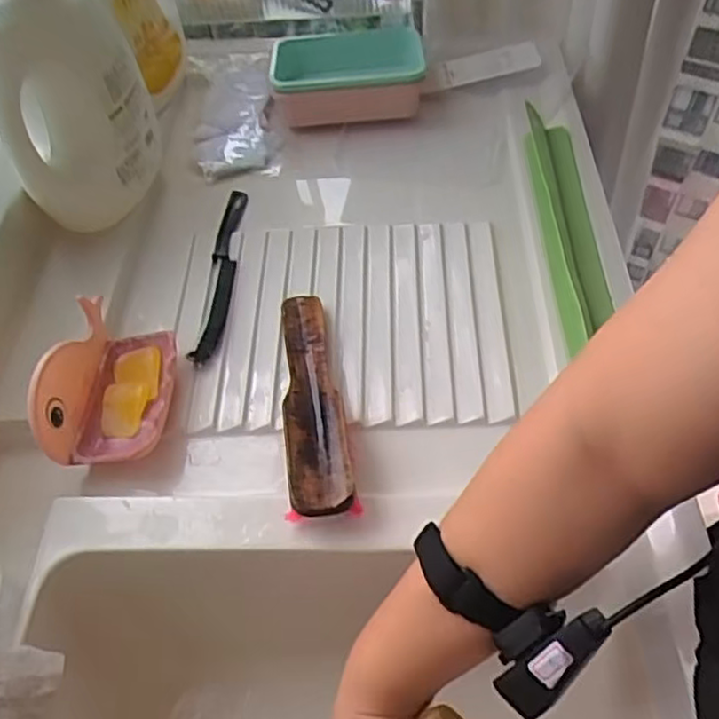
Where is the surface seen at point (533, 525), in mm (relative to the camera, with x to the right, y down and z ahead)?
(96, 92, 382)

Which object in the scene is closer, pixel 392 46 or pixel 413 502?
pixel 413 502

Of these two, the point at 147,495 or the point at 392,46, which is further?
the point at 392,46

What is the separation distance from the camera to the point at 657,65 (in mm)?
895

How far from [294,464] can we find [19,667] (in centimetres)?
22.5

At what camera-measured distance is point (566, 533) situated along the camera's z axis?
0.378 metres

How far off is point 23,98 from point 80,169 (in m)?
0.084

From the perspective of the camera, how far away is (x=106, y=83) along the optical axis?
641 mm

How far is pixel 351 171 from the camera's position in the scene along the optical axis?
0.835 meters

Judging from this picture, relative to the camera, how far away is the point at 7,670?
1.502ft

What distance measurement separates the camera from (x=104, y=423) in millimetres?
584

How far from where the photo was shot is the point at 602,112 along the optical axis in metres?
0.896

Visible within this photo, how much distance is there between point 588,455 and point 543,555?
6.3 centimetres

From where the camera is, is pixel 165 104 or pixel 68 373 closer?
pixel 68 373

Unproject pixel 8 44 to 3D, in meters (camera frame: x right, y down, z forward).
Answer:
(-0.283, -0.254, 0.560)

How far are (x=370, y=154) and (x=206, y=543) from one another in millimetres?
507

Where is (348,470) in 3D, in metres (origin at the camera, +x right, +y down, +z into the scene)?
(-0.008, 0.080, 0.503)

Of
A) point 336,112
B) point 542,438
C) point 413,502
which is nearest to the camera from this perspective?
point 542,438

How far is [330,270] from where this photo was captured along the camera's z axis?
0.749 meters

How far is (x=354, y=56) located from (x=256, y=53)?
0.399 ft

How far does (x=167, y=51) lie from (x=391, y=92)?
0.267 metres

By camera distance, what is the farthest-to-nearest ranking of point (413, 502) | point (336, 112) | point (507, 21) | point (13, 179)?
point (507, 21) → point (336, 112) → point (13, 179) → point (413, 502)

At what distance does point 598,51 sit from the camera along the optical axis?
825 mm
